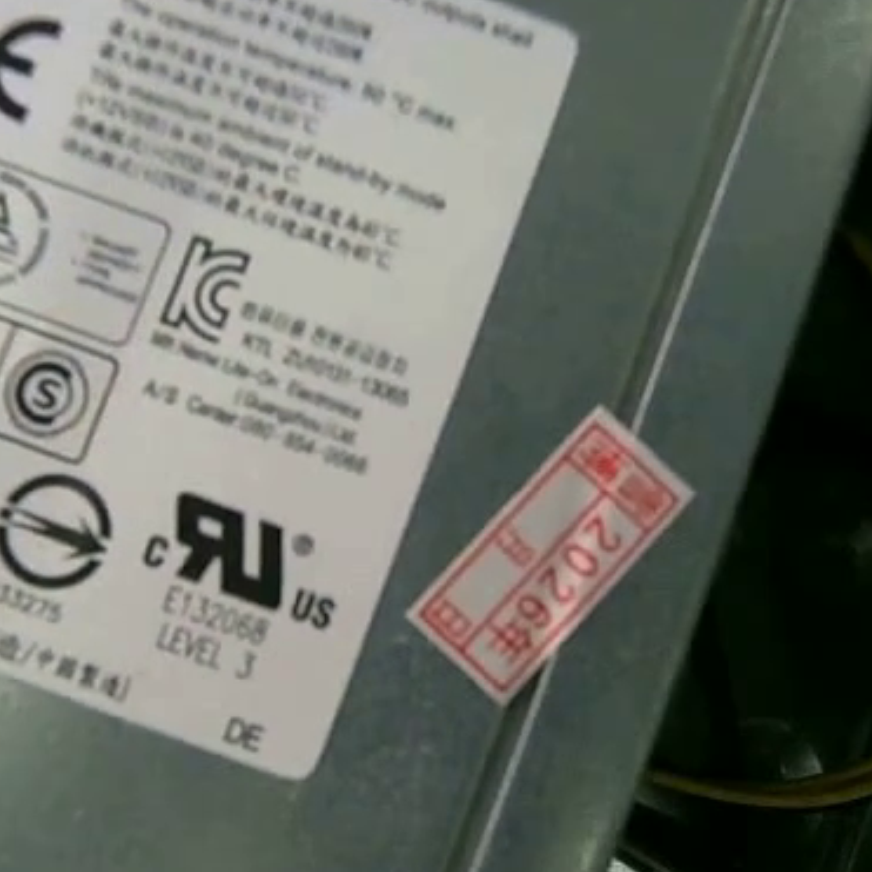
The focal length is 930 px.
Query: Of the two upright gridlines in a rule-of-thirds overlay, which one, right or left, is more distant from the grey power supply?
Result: right
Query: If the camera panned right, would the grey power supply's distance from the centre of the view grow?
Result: yes
